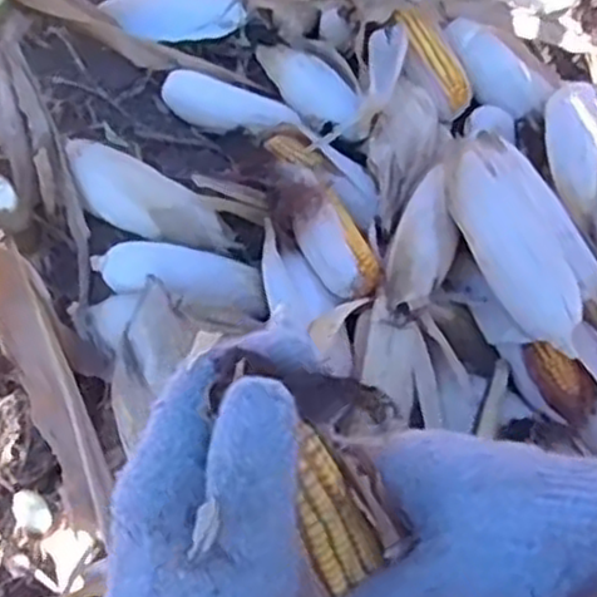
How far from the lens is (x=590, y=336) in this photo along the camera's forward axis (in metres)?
0.802

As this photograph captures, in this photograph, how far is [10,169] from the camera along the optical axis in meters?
0.903

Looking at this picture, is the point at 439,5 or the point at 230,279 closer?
the point at 230,279

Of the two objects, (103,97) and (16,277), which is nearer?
(16,277)

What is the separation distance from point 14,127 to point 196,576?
0.697 m

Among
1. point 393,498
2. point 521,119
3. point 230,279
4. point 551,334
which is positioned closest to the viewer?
point 393,498

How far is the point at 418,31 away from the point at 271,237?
1.063 ft

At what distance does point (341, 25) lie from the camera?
103.4cm

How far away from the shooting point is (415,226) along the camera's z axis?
0.835 meters

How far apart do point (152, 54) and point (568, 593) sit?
0.844 m

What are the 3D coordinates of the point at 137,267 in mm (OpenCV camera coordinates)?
(-160, -30, 860)

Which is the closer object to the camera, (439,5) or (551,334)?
(551,334)

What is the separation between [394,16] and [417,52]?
4.8cm

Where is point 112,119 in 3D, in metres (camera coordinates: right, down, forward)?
(-0.215, -0.206, 1.005)

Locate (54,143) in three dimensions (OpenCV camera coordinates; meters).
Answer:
(-0.248, -0.157, 0.882)

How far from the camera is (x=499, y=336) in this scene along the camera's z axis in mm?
828

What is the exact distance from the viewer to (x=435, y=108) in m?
0.961

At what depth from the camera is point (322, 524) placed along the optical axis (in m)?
0.328

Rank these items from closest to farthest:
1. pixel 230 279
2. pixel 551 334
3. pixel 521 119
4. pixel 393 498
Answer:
pixel 393 498 < pixel 551 334 < pixel 230 279 < pixel 521 119

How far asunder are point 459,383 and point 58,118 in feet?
1.775

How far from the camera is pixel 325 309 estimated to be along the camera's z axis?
0.827m

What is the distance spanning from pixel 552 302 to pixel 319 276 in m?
0.214

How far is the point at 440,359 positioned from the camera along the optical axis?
82.6cm
